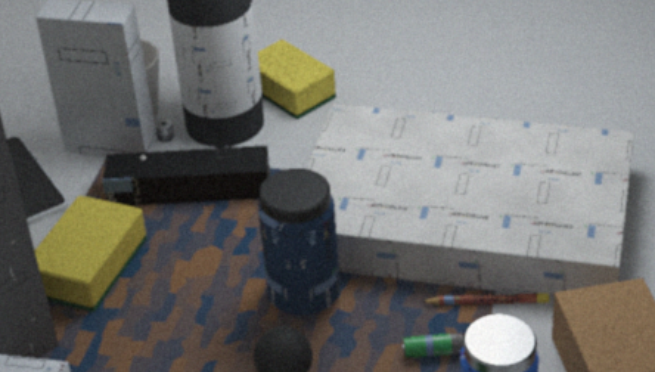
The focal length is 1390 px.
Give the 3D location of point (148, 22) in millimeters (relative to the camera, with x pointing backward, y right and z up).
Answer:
(-1716, -222, 202)

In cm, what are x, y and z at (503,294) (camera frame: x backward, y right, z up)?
(-130.2, 16.4, -10.1)

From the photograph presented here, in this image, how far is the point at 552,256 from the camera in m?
1.28

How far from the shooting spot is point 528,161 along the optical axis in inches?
54.55

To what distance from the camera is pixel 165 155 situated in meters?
1.45

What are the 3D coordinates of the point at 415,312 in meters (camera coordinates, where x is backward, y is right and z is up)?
(-1.302, 0.082, -0.117)

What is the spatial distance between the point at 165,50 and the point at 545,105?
1.498 feet

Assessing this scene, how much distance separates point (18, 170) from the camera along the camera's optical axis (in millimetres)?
1489

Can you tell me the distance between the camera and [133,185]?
4.675 ft

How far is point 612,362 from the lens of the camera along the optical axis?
1165 millimetres

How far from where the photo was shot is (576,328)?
3.926ft

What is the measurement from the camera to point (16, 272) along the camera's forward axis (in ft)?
3.98

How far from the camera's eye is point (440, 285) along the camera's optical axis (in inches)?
52.28
